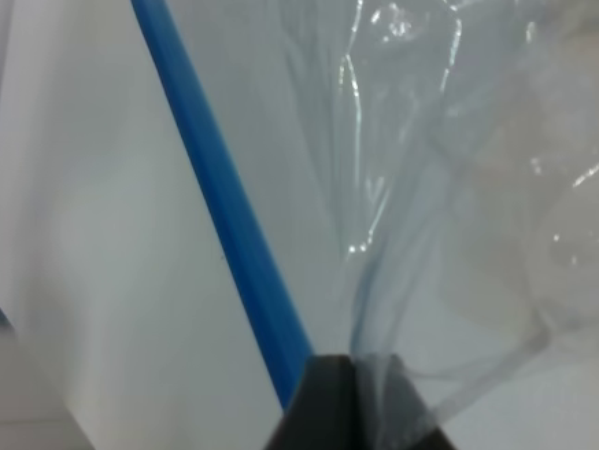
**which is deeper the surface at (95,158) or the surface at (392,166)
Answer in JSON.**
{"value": "surface at (95,158)"}

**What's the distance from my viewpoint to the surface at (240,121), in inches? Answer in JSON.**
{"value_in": 15.9}

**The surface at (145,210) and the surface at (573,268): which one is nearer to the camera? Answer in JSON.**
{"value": "surface at (573,268)"}

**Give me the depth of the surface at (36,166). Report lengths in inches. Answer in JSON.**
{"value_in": 26.1}

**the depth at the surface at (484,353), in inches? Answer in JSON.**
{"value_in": 10.4}

